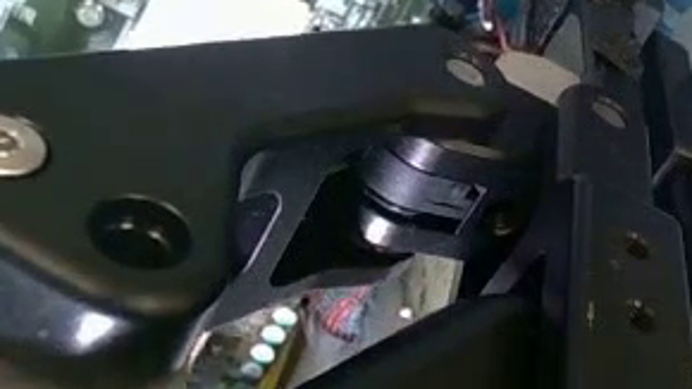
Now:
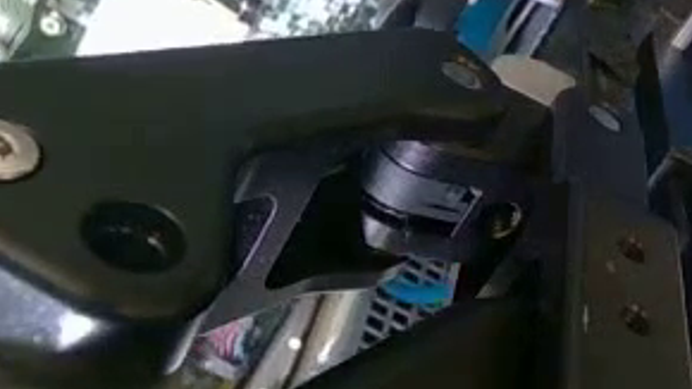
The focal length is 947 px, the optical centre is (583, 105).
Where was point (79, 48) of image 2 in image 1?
[115, 40]
